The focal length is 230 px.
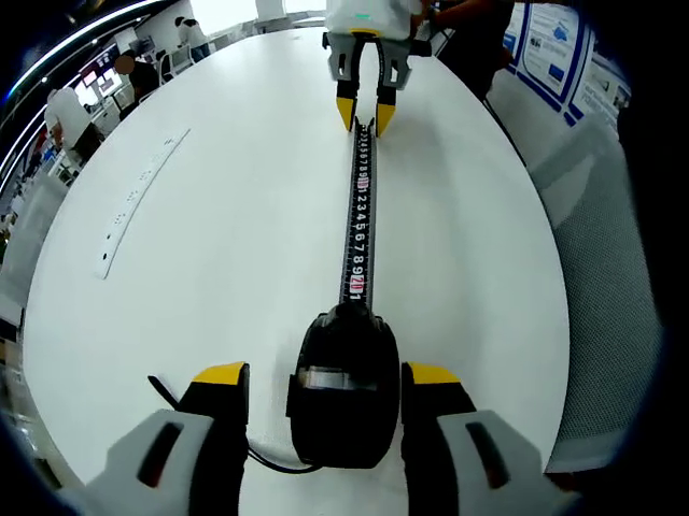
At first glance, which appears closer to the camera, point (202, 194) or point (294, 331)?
point (294, 331)

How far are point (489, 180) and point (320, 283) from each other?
0.247 meters

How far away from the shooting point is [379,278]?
0.585 ft

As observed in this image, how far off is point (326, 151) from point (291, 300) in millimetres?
177

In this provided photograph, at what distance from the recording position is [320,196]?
214 mm

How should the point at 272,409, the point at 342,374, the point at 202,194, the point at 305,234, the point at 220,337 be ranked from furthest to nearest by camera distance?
the point at 202,194
the point at 305,234
the point at 220,337
the point at 272,409
the point at 342,374

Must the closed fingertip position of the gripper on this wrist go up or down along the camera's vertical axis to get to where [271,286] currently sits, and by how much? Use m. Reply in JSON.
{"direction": "up", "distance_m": 0.040}

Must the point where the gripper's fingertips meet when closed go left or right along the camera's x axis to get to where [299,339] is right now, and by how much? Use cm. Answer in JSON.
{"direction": "left", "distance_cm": 2.9}

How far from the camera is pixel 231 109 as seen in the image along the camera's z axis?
0.318m

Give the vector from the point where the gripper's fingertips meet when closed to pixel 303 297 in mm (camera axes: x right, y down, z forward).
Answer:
(-28, -32, 58)

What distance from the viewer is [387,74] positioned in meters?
0.177

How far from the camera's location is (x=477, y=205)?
209 millimetres

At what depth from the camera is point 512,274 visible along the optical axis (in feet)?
0.575

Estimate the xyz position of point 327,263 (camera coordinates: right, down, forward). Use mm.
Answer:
(-5, 0, 185)

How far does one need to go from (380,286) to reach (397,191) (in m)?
0.102

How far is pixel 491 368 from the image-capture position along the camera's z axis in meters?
0.142

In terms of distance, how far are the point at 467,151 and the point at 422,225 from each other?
16.8cm

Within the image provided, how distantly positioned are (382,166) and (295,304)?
17.3 cm

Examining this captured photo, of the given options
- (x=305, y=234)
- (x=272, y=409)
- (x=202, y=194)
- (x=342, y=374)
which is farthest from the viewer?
(x=202, y=194)

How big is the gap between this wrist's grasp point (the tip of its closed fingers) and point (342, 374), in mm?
44

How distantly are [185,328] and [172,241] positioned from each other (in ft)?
0.325

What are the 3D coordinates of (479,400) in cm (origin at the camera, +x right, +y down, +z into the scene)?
(11.8, 11.2, 13.2)

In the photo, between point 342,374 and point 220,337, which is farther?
point 220,337

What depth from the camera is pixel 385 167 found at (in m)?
0.231

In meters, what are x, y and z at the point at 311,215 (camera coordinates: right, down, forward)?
(-0.021, -0.044, 0.205)

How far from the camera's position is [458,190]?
217 mm

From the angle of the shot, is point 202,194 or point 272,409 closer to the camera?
point 272,409
